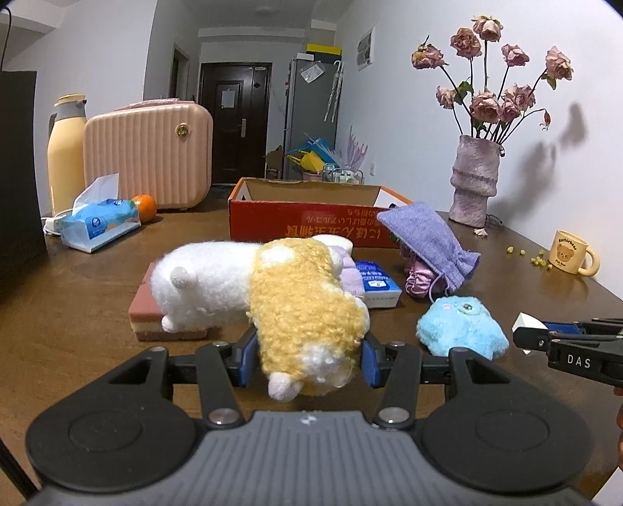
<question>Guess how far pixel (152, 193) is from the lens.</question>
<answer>About 56.0 cm.</answer>
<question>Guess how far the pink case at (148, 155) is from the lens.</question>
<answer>About 52.4 cm.</answer>
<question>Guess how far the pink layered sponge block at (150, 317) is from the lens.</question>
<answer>About 22.0 cm.</answer>
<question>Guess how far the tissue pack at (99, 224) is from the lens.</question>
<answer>About 38.0 cm.</answer>
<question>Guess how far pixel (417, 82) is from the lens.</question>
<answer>About 130.7 cm.</answer>
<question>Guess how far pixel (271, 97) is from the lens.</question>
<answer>About 428.0 cm.</answer>
